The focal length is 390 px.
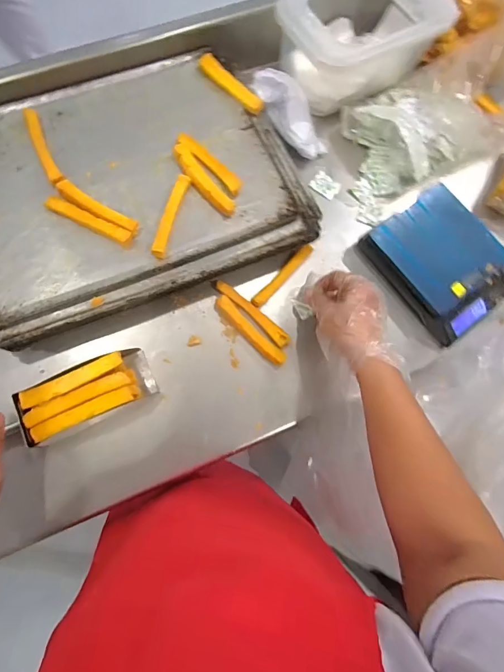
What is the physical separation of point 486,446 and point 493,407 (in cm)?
4.2

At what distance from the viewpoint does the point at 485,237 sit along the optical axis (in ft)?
1.960

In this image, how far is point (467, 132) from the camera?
1.989ft

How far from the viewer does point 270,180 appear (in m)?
0.545

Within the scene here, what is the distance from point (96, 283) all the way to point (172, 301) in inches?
4.33

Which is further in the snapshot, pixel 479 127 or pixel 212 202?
pixel 479 127

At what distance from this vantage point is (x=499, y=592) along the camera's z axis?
30.3 cm

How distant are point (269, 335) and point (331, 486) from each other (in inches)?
12.42

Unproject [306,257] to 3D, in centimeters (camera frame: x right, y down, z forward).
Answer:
(7.6, -12.2, 58.7)

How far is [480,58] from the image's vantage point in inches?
22.29

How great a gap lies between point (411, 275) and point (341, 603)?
0.414 metres

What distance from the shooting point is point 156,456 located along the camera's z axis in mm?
536

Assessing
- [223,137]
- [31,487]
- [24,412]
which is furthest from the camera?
[223,137]

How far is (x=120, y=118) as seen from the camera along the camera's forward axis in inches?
21.05

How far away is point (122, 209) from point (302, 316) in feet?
0.983

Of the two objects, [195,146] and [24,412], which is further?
[195,146]

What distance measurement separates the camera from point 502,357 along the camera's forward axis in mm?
531

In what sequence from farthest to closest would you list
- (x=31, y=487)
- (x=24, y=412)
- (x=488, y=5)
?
(x=488, y=5) > (x=31, y=487) > (x=24, y=412)

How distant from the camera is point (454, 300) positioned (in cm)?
57.7

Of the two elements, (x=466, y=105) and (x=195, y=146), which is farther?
(x=466, y=105)

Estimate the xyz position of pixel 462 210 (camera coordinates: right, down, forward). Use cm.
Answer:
(30.8, -19.3, 60.6)

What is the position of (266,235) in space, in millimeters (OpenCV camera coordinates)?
(16, -143, 535)

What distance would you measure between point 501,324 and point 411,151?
28.9cm
